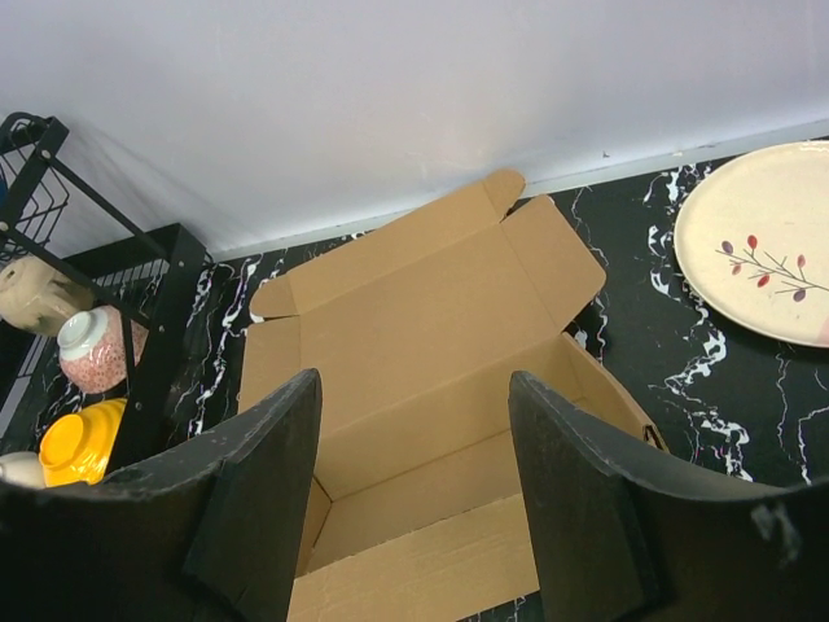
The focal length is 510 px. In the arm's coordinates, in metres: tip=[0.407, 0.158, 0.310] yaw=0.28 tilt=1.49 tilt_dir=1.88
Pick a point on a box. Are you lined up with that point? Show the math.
Box: at (416, 318)
Where the gripper would land if lowered straight down: (513, 497)
Offset right in the image ≈ -0.099 m
Offset up in the image ≈ 0.210 m
Image right, in the arm's axes = (cos(yaw), sin(yaw)) = (cos(0.28), sin(0.28)) = (0.961, 0.276)
Image up, in the arm's axes = (-sin(yaw), cos(yaw)) = (-0.276, 0.961)
Move = offset right × image right + offset up × image up = -0.099 × (0.961, 0.276) + 0.210 × (-0.276, 0.961) = (-0.153, 0.174) m
Target = tip + move = (0.407, 0.158) + (-0.153, 0.174) = (0.254, 0.332) m
Length of the move = √((-0.153)² + 0.174²) = 0.232 m
Lined up (within 0.02 m)? 0.232 ≥ 0.02, so no
